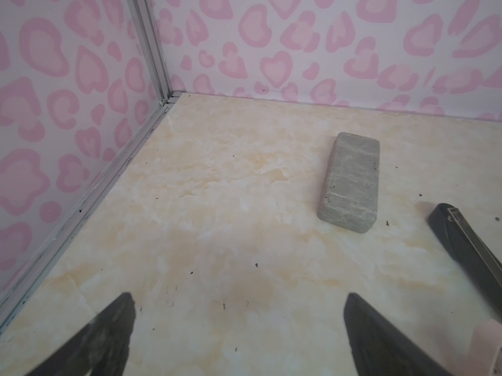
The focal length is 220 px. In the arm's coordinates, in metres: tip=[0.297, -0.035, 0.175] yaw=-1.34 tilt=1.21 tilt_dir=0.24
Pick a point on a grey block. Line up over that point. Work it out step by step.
Grey block: pixel (351, 182)
Where the gripper would land: (238, 358)
Error right in the image ~ 0.162 m
Error up in the image ~ 0.178 m
Image right, in the arm's axes = (cos(yaw), sin(yaw)) = (cos(-1.34), sin(-1.34)) = (0.229, -0.973)
Image up, in the arm's axes = (-sin(yaw), cos(yaw)) = (0.973, 0.229)
Move = error right * image right + error up * image up = 0.162 * (0.229, -0.973) + 0.178 * (0.973, 0.229) = (0.210, -0.117) m
New position = tip + move = (0.297, -0.035) + (0.210, -0.117) = (0.507, -0.152) m
Length of the move = sqrt(0.210**2 + (-0.117)**2) = 0.240 m
Lined up to begin with (within 0.02 m)? 0.240 >= 0.02, so no
